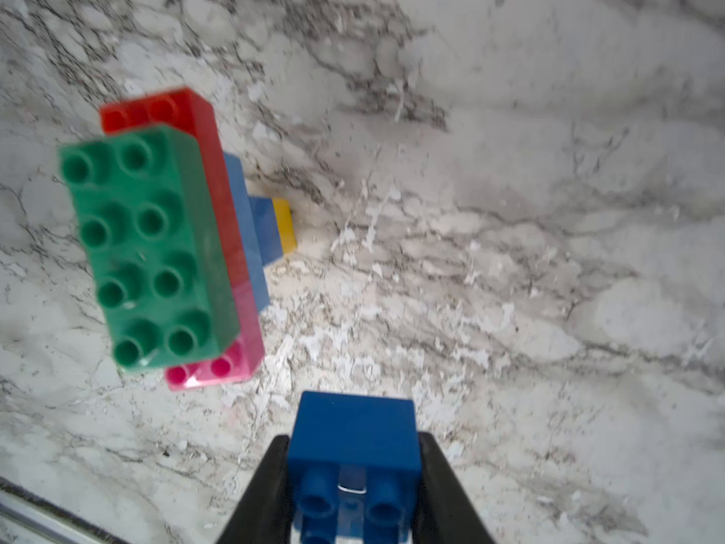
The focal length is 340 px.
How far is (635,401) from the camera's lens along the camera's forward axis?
24.5cm

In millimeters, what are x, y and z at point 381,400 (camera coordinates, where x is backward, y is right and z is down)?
(-94, 5, 33)

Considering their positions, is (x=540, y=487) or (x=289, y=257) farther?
(x=540, y=487)

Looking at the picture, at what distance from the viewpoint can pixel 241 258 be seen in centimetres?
12.3

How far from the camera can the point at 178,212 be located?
9.0 cm

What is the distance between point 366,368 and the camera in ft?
0.793

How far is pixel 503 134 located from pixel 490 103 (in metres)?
0.020

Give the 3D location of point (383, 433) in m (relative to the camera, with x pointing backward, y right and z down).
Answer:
(-0.086, 0.005, 0.038)

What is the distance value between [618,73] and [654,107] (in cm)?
3.0

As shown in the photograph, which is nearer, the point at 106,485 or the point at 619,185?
the point at 619,185

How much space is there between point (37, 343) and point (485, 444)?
1.110 ft

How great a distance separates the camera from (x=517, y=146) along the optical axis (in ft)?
0.713

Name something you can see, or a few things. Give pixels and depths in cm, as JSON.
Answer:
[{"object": "blue brick", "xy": [354, 435], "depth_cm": 8.4}, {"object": "green building block", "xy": [171, 242], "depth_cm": 9.1}]

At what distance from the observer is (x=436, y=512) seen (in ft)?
0.232

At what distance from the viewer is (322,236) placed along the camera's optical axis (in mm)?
226

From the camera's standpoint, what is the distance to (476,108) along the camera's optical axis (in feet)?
0.700

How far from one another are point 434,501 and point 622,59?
25.6 cm

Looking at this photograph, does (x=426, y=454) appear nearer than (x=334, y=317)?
Yes
